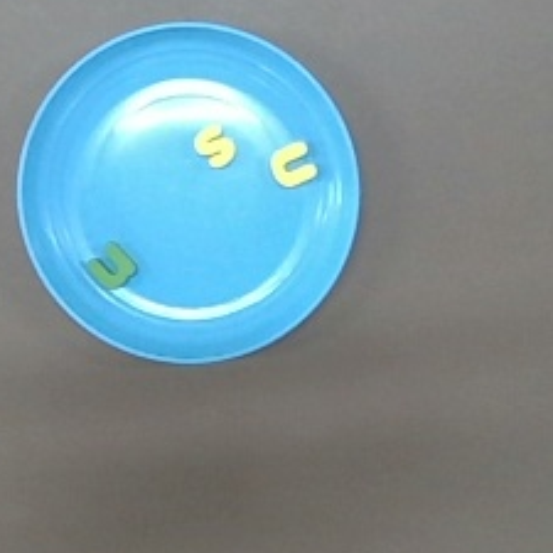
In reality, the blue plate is 19.9 cm wide.
